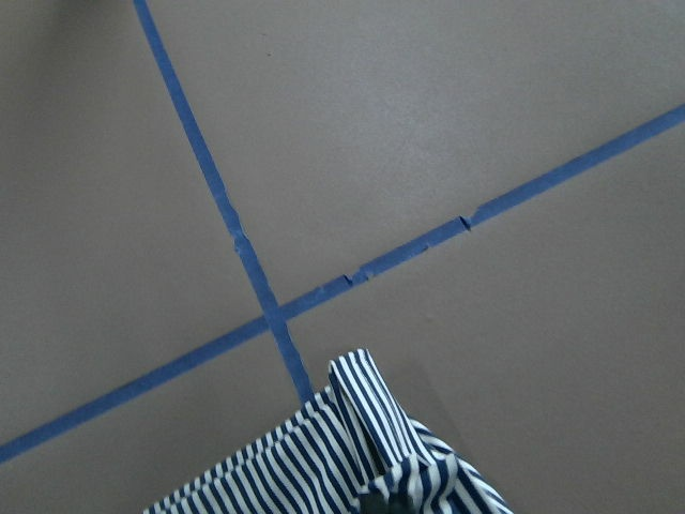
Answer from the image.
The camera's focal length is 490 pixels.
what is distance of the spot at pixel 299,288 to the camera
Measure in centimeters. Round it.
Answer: 30 cm
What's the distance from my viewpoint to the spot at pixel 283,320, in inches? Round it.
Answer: 11 in
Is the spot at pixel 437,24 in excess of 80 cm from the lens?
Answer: nope
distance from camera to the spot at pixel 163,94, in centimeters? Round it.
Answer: 37 cm
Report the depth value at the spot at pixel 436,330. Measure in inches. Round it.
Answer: 11 in
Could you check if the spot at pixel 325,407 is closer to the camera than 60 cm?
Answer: yep
